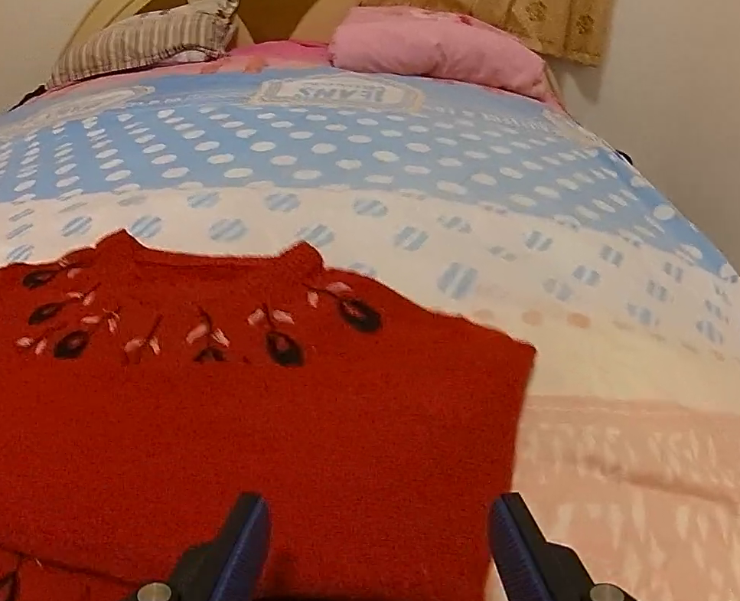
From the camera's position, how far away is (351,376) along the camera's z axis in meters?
0.231

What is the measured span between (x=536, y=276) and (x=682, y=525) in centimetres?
20.2

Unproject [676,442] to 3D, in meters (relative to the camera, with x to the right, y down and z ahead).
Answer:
(0.168, 0.070, 0.208)

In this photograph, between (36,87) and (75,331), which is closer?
(75,331)

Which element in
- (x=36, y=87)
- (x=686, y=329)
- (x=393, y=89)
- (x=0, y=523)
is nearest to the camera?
(x=0, y=523)

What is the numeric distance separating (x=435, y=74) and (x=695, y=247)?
787 millimetres

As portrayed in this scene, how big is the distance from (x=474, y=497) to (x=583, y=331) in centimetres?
15.9

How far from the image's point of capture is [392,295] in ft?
0.945

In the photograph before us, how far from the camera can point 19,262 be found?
0.303 meters

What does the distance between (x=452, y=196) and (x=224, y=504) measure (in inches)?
13.67

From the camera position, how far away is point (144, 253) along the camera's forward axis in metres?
0.315

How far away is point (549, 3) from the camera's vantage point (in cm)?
126.0

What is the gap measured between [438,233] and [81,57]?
1.487 metres

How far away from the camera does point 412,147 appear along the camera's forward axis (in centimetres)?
55.5

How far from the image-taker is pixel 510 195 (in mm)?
455

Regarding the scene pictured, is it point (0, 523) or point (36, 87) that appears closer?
point (0, 523)

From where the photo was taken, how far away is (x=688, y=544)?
15.9cm

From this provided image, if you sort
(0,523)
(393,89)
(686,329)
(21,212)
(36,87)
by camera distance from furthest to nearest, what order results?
1. (36,87)
2. (393,89)
3. (21,212)
4. (686,329)
5. (0,523)

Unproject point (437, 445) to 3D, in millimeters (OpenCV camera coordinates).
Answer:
(29, 61, 191)

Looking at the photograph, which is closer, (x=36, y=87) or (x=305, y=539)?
(x=305, y=539)

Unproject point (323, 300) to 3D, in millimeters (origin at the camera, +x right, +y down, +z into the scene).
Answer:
(-28, 0, 280)

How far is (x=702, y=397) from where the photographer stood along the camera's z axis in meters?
0.242

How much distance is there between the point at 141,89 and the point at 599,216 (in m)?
0.951
